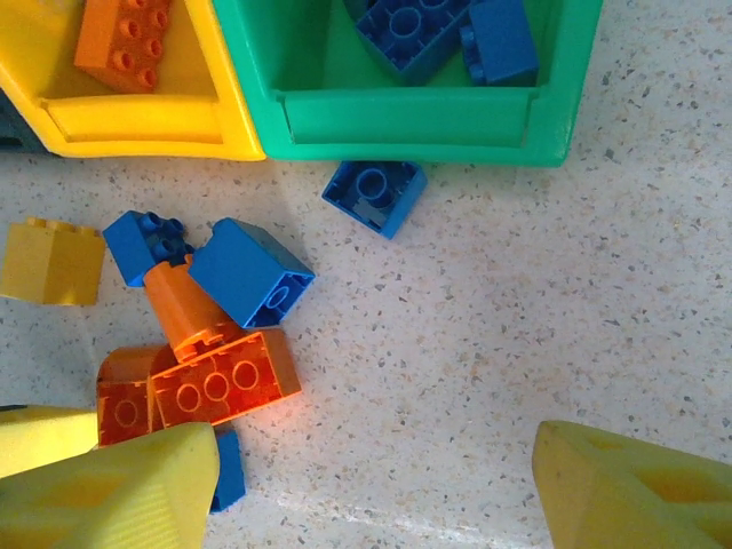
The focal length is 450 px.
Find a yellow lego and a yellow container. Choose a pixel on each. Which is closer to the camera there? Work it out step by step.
Yellow lego: pixel (52, 263), depth ≈ 22.3 cm
Yellow container: pixel (138, 125), depth ≈ 19.9 cm
Comparison: 19.9 < 22.3
Answer: yellow container
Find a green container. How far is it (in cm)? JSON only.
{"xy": [412, 120], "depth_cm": 16.4}
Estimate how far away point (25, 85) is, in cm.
20.0
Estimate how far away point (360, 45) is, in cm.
21.1
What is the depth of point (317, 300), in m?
0.21
